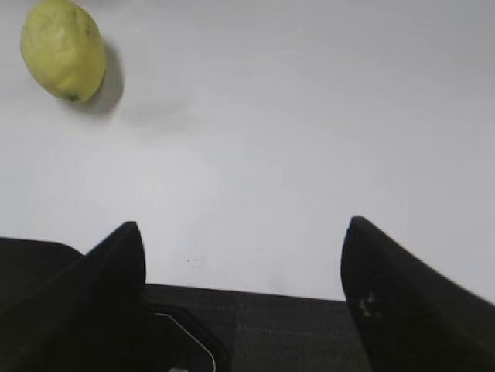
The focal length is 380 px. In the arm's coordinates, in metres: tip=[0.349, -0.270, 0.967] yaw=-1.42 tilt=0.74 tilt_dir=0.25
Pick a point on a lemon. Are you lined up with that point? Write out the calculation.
Lemon: at (64, 50)
Spot straight below the gripper: (264, 276)
Error right in the picture ≈ -0.156 m
Error up in the picture ≈ 0.177 m
Picture right, in the arm's axes = (cos(yaw), sin(yaw)) = (cos(-1.42), sin(-1.42)) = (0.150, -0.989)
Picture up, in the arm's axes = (-sin(yaw), cos(yaw)) = (0.989, 0.150)
Move = error right × picture right + error up × picture up = -0.156 × (0.150, -0.989) + 0.177 × (0.989, 0.150) = (0.152, 0.181) m
Goal = tip + move = (0.349, -0.270) + (0.152, 0.181) = (0.501, -0.089) m
Distance to move = √(0.152² + 0.181²) = 0.236 m
Lined up (within 0.02 m)? 0.236 ≥ 0.02, so no
